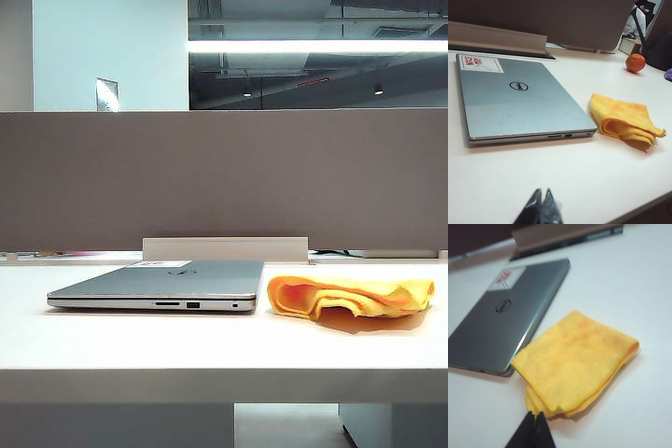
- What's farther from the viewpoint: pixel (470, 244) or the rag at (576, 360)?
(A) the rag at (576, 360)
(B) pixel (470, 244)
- (B) pixel (470, 244)
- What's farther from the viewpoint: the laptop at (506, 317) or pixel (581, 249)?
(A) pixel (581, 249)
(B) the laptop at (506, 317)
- (A) pixel (581, 249)
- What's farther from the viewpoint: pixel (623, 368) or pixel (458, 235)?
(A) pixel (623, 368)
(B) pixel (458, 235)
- (B) pixel (458, 235)
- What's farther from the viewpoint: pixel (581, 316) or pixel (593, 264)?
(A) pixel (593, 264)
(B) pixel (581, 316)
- (A) pixel (593, 264)
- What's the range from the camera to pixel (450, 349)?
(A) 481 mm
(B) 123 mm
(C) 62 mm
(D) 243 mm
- (A) 481 mm
